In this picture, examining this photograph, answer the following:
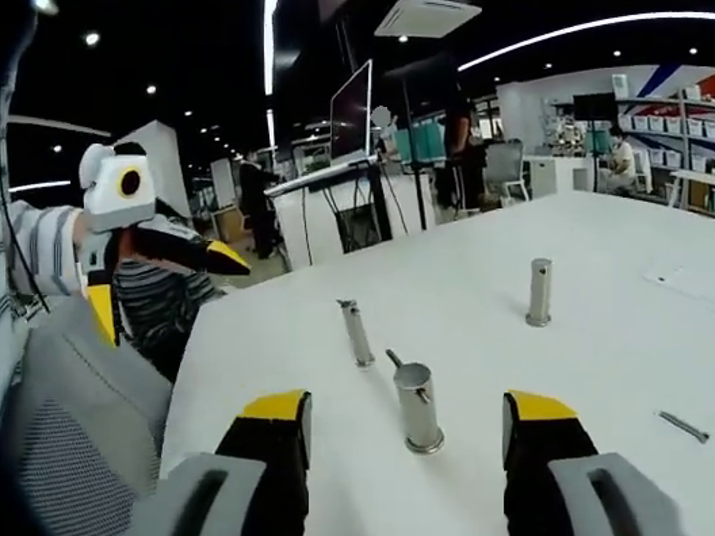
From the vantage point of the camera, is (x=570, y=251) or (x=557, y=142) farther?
(x=557, y=142)

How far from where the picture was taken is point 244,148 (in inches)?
195.97

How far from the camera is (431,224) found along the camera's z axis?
220.1 centimetres

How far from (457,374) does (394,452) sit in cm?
8.8

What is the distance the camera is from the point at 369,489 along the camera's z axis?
0.139 m

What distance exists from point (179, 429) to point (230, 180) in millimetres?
5694

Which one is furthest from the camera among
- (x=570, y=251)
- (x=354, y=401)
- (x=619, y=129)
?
(x=619, y=129)

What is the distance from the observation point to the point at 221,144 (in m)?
4.797

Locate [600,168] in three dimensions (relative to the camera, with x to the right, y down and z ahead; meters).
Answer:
(3.159, -1.357, 2.613)

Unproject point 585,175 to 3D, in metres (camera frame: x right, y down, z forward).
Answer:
(2.859, -1.214, 2.664)

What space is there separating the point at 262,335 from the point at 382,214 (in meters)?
0.615

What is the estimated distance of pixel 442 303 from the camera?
0.328m

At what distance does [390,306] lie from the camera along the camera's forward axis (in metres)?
0.350

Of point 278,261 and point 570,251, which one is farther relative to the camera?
point 278,261

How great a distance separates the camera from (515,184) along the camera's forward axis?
216.4 centimetres

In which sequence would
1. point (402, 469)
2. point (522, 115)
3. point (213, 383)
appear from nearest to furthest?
1. point (402, 469)
2. point (213, 383)
3. point (522, 115)

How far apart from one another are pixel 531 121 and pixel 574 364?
616.9 cm

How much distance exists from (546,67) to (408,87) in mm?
4460

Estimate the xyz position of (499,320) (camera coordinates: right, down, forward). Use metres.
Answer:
(0.146, 0.055, 0.269)

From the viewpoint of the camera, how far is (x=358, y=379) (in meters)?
0.241

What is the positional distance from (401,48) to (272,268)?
3.649 metres

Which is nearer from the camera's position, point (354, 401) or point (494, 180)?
point (354, 401)

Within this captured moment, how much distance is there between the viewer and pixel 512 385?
18.6 cm
